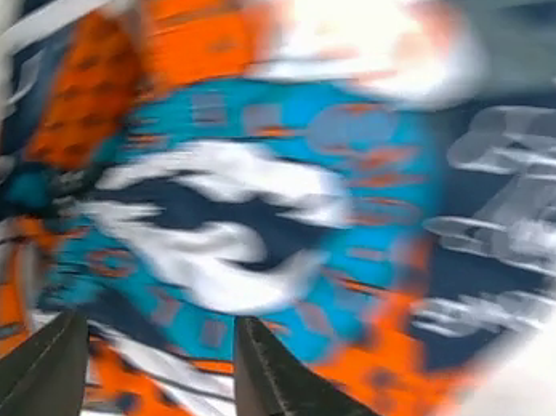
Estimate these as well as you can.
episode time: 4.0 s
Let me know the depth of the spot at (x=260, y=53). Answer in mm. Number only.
215
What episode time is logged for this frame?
The logged episode time is 4.0 s.
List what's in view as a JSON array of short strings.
["printed fabric", "left gripper finger", "right gripper finger", "white surface in the corner"]
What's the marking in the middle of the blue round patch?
It's a dark navy shape with a thick, uneven white border.
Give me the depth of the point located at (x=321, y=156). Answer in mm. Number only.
231
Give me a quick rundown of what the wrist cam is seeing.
A close, blurry view of colorful printed fabric in blue, orange, navy and white. Two dark gripper fingers come in from the bottom edge. There's a plain white patch in the bottom right corner.
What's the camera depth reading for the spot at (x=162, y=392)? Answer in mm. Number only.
259
